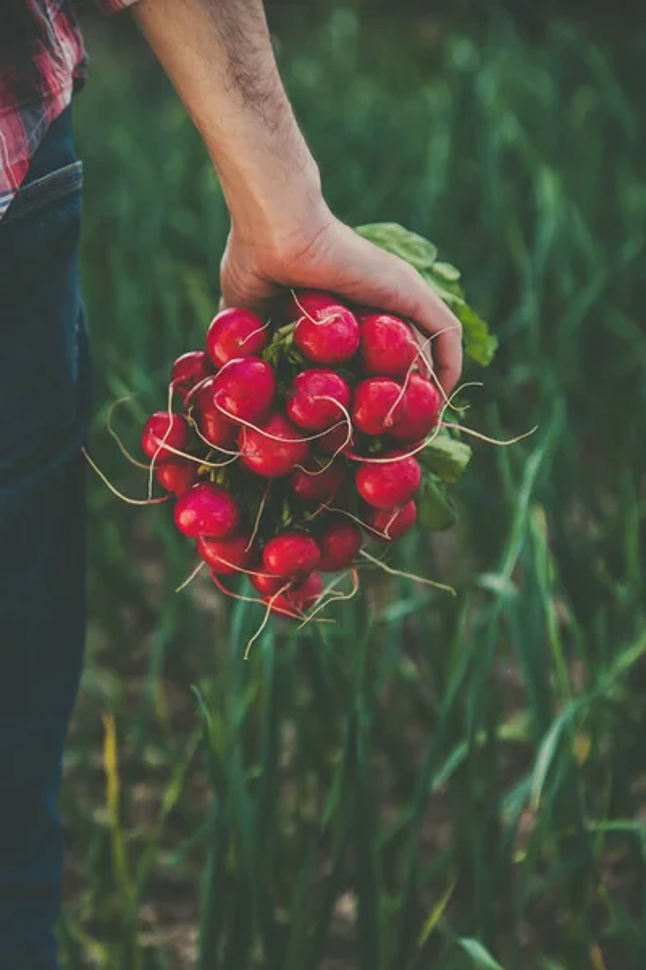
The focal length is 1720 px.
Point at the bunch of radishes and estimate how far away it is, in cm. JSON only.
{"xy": [294, 443], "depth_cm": 98.2}
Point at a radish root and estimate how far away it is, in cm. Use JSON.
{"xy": [407, 574], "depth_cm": 109.8}
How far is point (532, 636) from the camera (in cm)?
122.5
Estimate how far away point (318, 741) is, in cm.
142.5
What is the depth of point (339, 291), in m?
1.026
